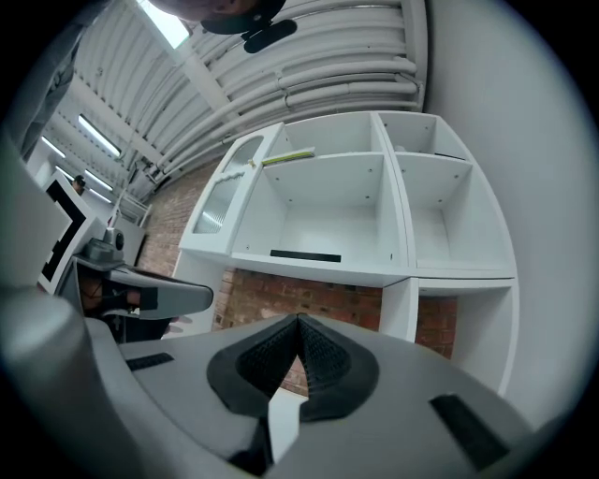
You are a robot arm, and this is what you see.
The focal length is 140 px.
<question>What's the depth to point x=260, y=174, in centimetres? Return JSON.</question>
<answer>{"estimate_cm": 44.1}</answer>
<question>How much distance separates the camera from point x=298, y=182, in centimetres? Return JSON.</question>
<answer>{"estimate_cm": 49.0}</answer>
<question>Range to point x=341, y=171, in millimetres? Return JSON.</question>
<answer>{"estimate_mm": 408}</answer>
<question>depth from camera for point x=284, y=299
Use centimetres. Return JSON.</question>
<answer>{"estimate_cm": 57.0}</answer>
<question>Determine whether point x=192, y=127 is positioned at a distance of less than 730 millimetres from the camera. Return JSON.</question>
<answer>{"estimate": false}</answer>
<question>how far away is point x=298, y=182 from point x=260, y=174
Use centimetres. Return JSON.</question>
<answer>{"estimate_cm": 13.5}</answer>
